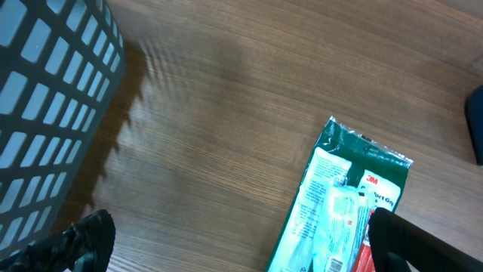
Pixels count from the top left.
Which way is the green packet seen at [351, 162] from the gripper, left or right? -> I'm going with right.
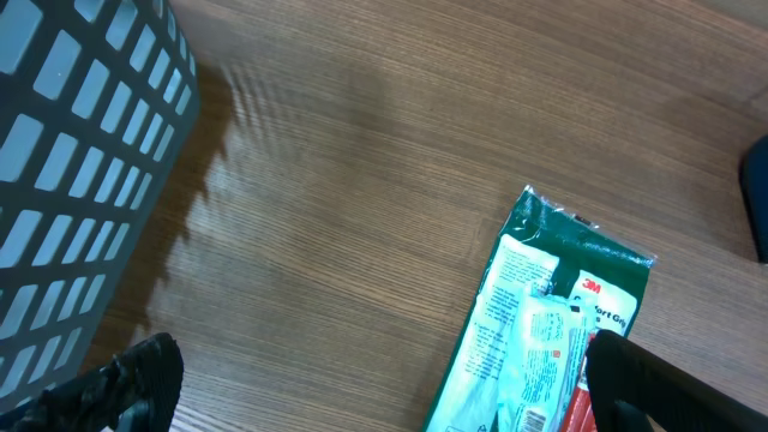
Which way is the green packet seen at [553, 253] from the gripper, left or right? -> I'm going with right.
